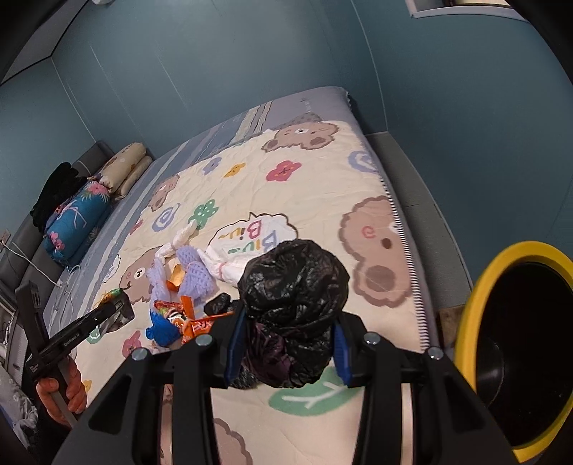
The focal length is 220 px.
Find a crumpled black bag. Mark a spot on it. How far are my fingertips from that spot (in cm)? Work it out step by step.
Where the fingertips would meet: at (288, 303), depth ≈ 12.9 cm
Crumpled black bag: at (294, 304), depth ≈ 9.0 cm
Forward = object depth - fingertip depth = 9.0 - 12.9 = -3.9 cm
Right of the fingertips ≈ 0.2 cm
Down from the fingertips ≈ -1.1 cm
Straight-line distance = sqrt(forward^2 + right^2 + down^2) = sqrt((-3.9)^2 + 0.2^2 + (-1.1)^2) = 4.1 cm
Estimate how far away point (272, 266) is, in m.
0.10
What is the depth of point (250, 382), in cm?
21.5
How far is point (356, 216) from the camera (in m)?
0.33
